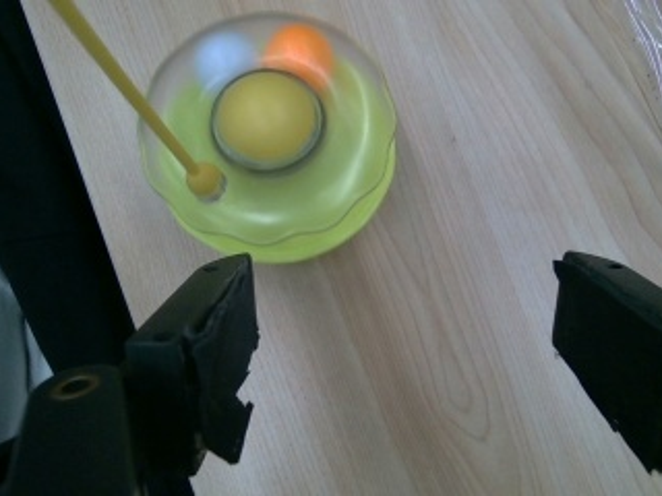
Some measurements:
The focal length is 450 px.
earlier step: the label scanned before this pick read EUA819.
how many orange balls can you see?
there's one orange ball.
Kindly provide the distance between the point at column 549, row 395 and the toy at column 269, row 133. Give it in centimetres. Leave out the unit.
15.9
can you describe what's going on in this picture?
a round green toy-like object with a clear, wavy-edged cover sits on a light wood-grain surface, with colored balls and a yellow dome visible in it and a yellow stick against it. black gripper parts reach in from the lower left and the right, with nothing held between them.
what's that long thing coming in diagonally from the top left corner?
it's a thin yellow stick with a rounded knob on its lower end.
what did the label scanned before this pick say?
the label read EUA819.
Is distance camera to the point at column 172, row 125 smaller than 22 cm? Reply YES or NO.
YES
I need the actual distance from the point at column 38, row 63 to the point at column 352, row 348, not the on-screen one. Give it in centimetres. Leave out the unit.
22.4
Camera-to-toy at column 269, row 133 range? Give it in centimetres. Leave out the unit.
14.3
